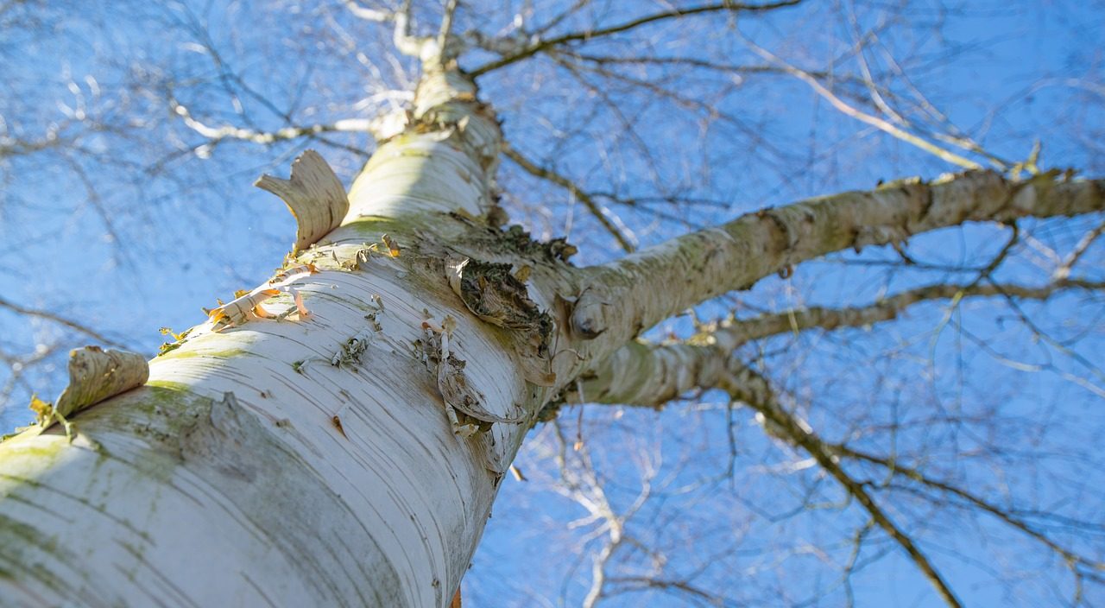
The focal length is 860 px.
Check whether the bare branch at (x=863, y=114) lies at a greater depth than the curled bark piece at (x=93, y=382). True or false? true
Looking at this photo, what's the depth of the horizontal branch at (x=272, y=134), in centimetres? The depth is 139.7 centimetres.
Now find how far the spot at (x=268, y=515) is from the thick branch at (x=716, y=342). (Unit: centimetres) It's about 89.2 centimetres.
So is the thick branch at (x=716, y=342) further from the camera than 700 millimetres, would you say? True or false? true
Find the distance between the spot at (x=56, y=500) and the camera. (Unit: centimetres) Estimated at 40.3 centimetres.
